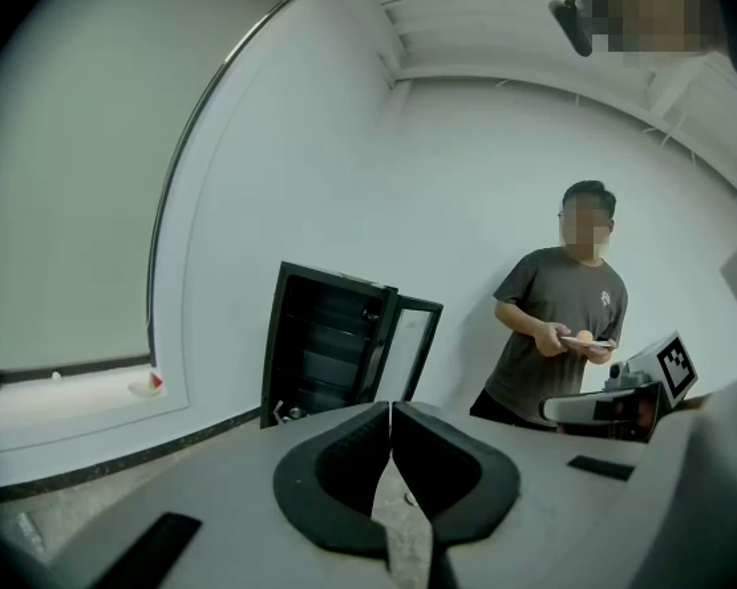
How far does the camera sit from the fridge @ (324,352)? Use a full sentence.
Seen from the camera, the fridge @ (324,352) lies at a depth of 898 millimetres.

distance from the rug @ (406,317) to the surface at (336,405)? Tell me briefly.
I don't see a rug.

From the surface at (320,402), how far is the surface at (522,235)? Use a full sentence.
A straight line from the surface at (320,402) to the surface at (522,235) would be 1491 millimetres long.

